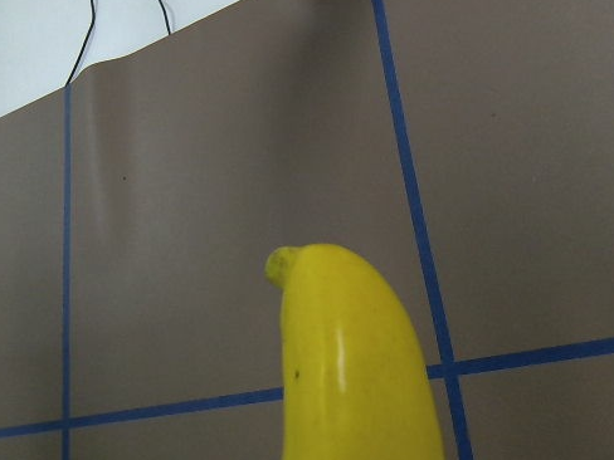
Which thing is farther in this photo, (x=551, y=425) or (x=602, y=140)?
(x=602, y=140)

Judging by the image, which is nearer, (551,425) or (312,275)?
(312,275)

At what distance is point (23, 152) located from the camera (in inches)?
28.87

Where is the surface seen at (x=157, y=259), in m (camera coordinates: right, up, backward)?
(-0.151, -0.030, -0.587)

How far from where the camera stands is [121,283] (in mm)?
604

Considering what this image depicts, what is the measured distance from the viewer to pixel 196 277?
1.832ft

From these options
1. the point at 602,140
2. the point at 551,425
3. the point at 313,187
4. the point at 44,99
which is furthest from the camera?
the point at 44,99

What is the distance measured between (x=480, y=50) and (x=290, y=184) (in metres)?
0.195

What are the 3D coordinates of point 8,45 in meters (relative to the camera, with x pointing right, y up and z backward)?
(-0.511, 0.315, -0.999)

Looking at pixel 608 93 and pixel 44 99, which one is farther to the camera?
pixel 44 99

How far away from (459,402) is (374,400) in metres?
0.305

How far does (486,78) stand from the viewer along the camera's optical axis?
462 mm

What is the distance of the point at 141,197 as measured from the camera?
0.617 meters

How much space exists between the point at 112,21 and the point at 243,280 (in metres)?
0.552

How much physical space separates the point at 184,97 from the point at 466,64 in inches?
11.72

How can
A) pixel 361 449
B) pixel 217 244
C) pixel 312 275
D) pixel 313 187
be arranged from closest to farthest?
pixel 361 449 → pixel 312 275 → pixel 313 187 → pixel 217 244

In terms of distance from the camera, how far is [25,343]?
0.656 m

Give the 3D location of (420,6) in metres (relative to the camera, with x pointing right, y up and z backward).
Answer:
(0.098, 0.193, -0.504)

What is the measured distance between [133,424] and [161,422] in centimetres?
3.5

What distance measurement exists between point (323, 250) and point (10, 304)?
61.9 cm

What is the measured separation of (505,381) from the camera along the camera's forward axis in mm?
406

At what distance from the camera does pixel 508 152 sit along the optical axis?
1.444 ft

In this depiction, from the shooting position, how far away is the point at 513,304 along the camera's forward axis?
16.33 inches
